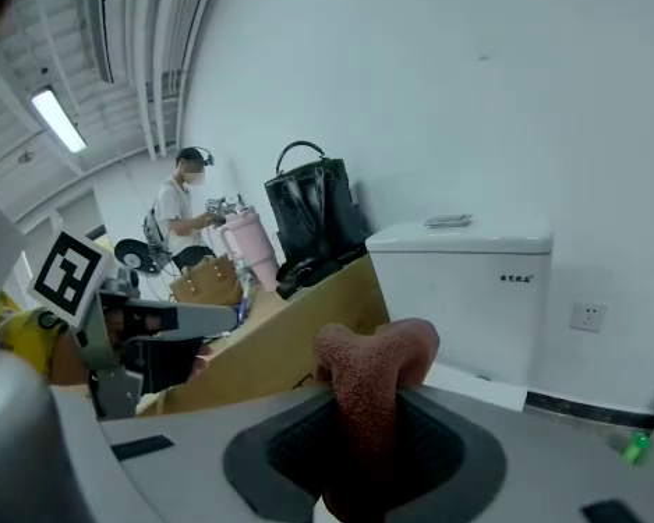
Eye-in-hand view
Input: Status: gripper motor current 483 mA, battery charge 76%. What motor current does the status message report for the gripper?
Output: 483 mA
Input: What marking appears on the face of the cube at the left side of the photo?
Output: The face bears a black-and-white, blocky square marker pattern.
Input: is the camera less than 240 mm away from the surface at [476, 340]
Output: no
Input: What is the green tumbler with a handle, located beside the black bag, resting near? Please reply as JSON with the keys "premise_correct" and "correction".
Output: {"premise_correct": false, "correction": "The tumbler with a handle beside the black bag is pink, not green."}
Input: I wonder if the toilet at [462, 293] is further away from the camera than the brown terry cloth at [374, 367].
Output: yes
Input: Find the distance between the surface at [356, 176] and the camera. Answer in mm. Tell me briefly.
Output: Approximately 680 mm.
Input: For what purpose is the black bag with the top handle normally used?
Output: Carrying personal belongings
